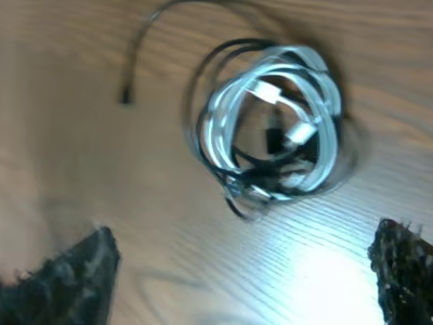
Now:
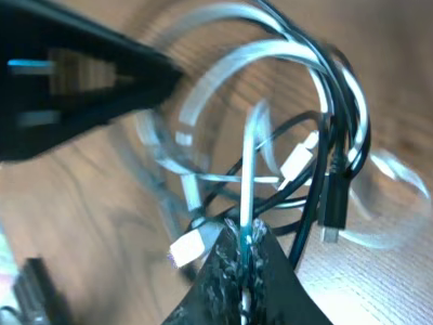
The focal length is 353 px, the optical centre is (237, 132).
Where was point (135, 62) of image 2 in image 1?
moved
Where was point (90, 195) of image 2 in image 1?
[12, 192]
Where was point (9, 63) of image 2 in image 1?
out of view
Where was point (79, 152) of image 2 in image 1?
out of view
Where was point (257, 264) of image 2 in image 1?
on the gripper
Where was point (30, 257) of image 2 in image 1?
out of view
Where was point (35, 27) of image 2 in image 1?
moved
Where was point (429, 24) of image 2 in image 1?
out of view
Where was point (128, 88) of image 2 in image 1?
moved
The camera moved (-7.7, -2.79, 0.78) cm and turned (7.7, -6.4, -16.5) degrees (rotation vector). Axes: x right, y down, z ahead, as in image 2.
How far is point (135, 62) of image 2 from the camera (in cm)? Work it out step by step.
In image 1: it moved, so can't triangulate
Depth by eye ≈ 15.9 cm
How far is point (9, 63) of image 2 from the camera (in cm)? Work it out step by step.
In image 1: out of view, so can't triangulate
Depth by eye ≈ 12.6 cm
